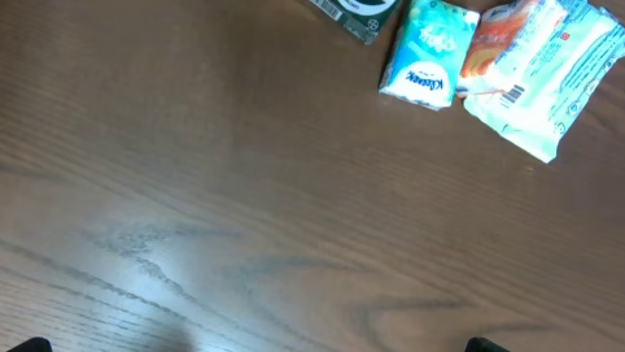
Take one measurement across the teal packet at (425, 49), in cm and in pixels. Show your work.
Physical size ≈ 5.2 cm
Edges: (398, 40), (463, 62)
Size in pixels = sqrt((463 - 398)^2 + (62 - 40)^2) = 69 px
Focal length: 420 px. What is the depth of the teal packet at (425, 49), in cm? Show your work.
Distance from the camera = focal length * physical size / size in pixels = 420 * 5.2 / 69 = 31.7 cm
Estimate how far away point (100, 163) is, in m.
0.33
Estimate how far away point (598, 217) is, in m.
0.38
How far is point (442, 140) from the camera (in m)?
0.36
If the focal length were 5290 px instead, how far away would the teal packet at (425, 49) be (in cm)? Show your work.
Distance from the camera = focal length * physical size / size in pixels = 5290 * 5.2 / 69 = 398.7 cm
